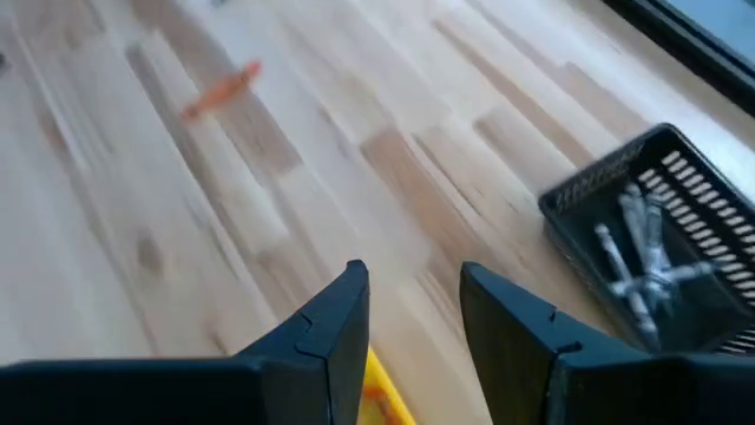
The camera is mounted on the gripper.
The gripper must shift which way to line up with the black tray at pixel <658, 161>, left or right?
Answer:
right
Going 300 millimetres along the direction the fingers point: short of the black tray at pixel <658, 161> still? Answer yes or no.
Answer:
No.
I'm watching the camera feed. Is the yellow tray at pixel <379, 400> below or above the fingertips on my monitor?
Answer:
The yellow tray at pixel <379, 400> appears below the fingertips in the photo.
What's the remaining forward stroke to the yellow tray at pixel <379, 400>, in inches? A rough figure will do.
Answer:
4 inches in the pointing direction.
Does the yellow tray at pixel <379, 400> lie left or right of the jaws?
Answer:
Easy: left.
